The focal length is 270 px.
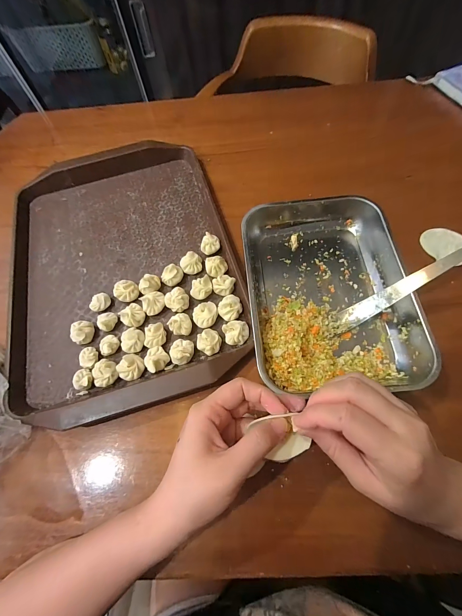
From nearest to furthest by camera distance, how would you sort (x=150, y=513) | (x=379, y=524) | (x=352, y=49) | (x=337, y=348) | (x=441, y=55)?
(x=150, y=513)
(x=379, y=524)
(x=337, y=348)
(x=352, y=49)
(x=441, y=55)

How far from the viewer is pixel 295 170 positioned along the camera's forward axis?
0.489 m

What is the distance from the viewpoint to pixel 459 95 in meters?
0.488

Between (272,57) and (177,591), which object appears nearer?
(177,591)

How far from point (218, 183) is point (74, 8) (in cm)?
137.0

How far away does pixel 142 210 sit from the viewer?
0.426 meters

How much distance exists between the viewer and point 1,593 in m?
0.219

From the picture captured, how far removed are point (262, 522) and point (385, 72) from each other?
1607 millimetres

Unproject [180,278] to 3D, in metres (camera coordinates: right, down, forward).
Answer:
(-0.067, -0.039, 0.357)

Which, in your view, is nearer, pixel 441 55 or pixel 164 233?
pixel 164 233

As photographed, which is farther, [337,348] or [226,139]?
[226,139]

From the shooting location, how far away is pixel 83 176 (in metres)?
0.466

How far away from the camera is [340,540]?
250 millimetres

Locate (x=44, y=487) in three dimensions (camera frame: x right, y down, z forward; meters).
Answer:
(-0.197, 0.190, 0.285)

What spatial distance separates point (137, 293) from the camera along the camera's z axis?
1.165 feet

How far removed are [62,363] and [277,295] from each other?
0.282 meters

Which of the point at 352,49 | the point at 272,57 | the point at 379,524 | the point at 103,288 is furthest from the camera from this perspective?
the point at 272,57

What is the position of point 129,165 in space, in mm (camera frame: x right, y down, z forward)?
(-183, -255, 483)

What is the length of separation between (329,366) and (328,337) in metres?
0.043

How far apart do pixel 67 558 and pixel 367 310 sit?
36.4 centimetres

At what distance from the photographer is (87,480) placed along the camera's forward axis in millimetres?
286

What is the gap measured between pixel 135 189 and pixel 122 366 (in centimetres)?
30.1

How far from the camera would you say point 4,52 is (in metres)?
1.025
